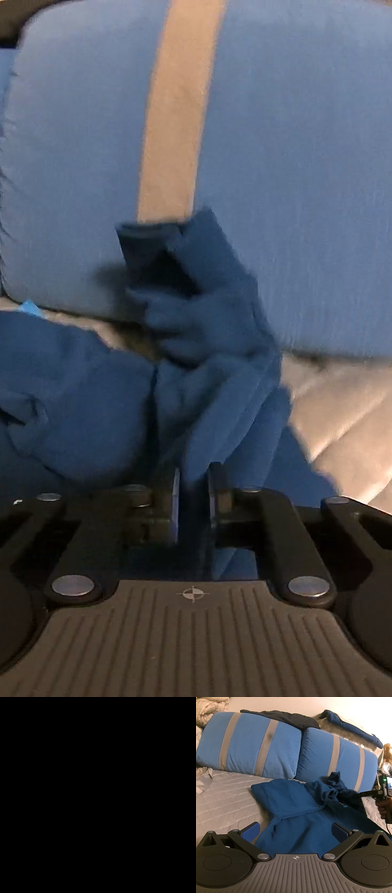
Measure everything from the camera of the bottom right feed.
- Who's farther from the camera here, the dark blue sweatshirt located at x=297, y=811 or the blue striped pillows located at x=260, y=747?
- the blue striped pillows
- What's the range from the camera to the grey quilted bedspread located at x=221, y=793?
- 34.8 cm
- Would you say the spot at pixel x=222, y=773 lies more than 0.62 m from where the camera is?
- no
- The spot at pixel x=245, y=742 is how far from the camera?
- 44.5 cm
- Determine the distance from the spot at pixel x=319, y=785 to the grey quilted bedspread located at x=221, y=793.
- 40.6 cm
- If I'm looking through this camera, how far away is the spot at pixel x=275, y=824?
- 26.7 cm
